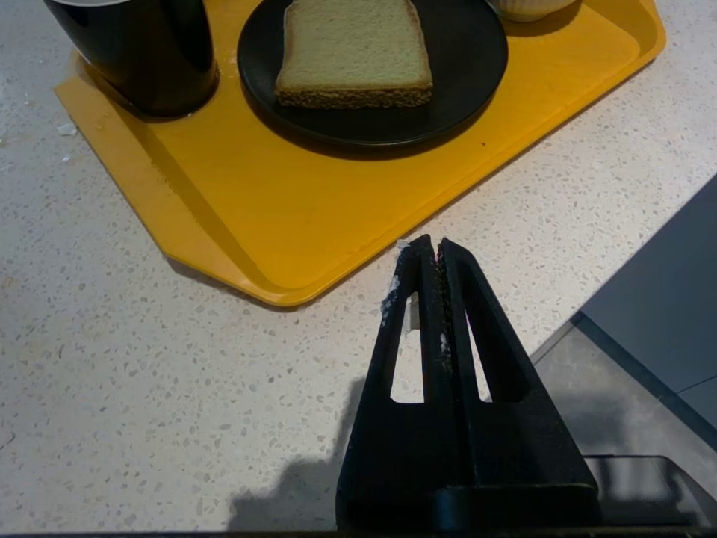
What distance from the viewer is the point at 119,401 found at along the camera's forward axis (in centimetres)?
28.9

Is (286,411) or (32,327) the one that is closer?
(286,411)

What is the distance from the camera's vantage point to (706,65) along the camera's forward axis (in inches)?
15.16

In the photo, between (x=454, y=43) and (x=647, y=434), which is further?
(x=647, y=434)

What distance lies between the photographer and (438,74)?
0.379 m

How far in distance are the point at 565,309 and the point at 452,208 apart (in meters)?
0.101

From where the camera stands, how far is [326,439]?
27.0 centimetres

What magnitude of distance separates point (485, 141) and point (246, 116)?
18.4 centimetres

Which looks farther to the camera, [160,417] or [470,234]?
[470,234]

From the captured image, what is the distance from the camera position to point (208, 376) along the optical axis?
292mm

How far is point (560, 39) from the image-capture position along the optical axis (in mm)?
405

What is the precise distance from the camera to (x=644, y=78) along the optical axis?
0.381m

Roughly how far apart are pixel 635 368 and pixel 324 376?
102.4 cm

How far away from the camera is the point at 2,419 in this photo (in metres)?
0.289

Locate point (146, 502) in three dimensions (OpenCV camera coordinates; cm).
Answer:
(-11.3, 12.5, 26.1)

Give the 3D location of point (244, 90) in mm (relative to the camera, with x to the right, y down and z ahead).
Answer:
(-90, -142, 394)

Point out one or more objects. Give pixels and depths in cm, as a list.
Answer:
- tray [331,217]: 33.5 cm

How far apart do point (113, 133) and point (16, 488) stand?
0.739ft
